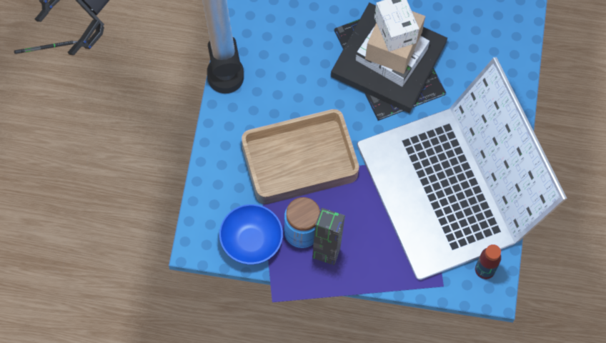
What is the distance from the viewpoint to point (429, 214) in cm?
294.0

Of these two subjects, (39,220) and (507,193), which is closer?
(507,193)

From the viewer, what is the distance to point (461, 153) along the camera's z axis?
299.2 centimetres

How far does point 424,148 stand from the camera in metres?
3.00

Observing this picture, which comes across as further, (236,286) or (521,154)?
(236,286)

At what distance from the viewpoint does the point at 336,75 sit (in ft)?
9.95

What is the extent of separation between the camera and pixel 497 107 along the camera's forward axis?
9.477 feet

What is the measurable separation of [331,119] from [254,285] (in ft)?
3.06

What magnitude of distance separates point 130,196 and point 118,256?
6.96 inches

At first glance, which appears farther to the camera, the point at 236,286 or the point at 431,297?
the point at 236,286

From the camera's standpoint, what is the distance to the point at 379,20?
2911 mm

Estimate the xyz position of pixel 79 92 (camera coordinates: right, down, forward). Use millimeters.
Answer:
(-636, -225, 4032)

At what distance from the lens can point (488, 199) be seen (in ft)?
9.70

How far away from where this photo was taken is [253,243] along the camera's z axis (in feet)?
9.56

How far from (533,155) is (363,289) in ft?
1.44

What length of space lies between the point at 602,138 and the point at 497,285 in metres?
1.25

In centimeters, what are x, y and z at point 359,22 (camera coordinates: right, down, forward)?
(12.3, -32.3, 307.5)

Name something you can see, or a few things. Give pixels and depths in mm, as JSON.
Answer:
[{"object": "bowl", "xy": [251, 234], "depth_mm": 2923}, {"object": "box", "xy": [328, 236], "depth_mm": 2757}]
